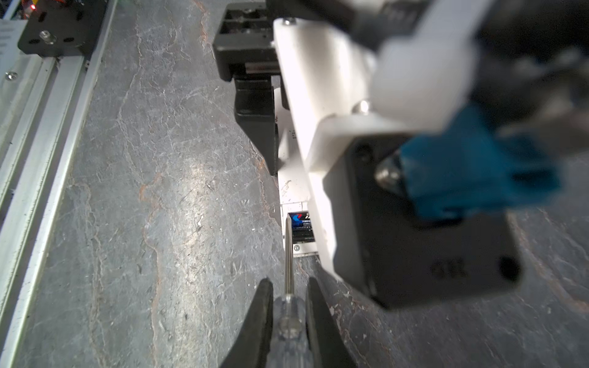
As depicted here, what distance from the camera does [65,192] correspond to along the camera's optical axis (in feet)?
0.575

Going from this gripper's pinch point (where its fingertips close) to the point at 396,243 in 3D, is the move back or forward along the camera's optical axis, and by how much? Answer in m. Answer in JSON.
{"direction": "back", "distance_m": 0.057}

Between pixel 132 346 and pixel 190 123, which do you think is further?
pixel 190 123

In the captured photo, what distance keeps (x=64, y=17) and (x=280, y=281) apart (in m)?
0.354

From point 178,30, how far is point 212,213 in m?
0.209

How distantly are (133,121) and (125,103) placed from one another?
0.023 meters

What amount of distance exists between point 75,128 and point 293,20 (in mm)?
238

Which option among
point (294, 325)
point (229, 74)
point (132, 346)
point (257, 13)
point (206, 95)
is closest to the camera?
point (294, 325)

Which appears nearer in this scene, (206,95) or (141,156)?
(141,156)

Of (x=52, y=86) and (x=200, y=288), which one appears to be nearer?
(x=200, y=288)

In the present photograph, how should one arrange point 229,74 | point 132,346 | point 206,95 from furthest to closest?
point 206,95 → point 132,346 → point 229,74

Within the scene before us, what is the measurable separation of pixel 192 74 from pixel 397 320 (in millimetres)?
276

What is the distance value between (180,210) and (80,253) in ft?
0.257

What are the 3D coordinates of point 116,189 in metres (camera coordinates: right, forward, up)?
(-0.148, 0.177, -0.011)

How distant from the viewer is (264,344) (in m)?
0.060

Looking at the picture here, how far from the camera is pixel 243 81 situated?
0.109 metres

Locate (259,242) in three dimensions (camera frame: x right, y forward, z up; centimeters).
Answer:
(-2.4, 16.4, -5.0)

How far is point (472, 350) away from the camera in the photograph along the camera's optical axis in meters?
0.142

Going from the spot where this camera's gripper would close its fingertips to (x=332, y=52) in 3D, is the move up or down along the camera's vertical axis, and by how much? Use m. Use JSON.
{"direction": "up", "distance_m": 0.091}

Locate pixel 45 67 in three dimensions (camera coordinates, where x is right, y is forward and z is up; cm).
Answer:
(-26.2, 22.1, 10.8)

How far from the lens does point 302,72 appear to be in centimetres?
6.9

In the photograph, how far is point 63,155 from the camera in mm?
188

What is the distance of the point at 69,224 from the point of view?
6.57 inches

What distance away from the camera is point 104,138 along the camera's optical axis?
0.193m

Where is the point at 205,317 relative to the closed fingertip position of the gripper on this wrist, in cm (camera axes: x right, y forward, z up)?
(-5.9, 5.3, -4.4)

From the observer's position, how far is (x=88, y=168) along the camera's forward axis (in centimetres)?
18.3

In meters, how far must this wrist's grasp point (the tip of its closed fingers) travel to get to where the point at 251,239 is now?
0.076
